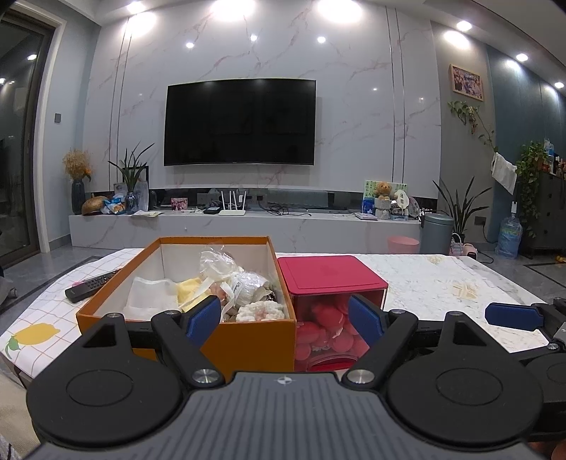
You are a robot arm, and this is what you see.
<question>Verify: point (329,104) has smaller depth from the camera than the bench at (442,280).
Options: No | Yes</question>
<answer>No</answer>
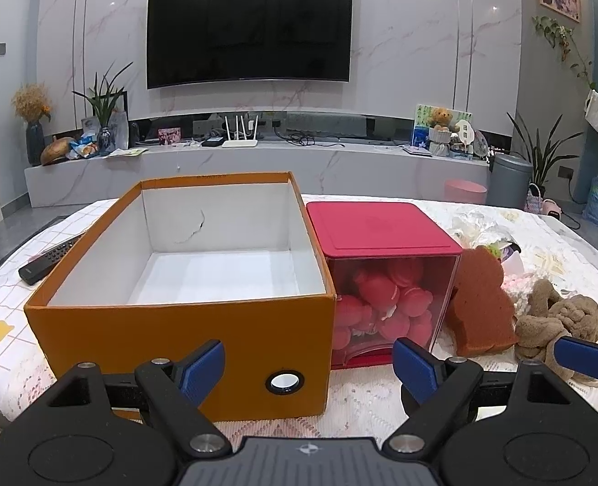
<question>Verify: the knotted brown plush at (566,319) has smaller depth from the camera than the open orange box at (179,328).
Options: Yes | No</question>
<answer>No</answer>
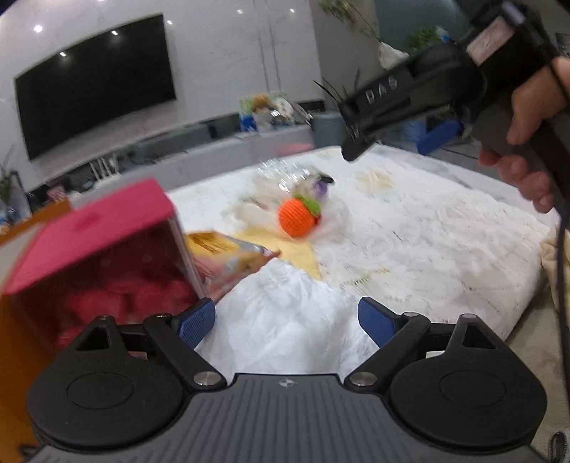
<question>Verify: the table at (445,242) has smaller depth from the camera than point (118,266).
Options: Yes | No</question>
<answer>No</answer>
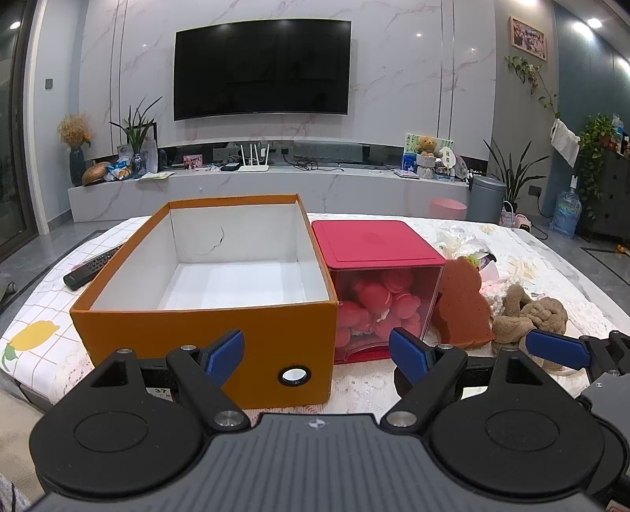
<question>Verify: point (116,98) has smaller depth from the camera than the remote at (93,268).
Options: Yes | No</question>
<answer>No</answer>
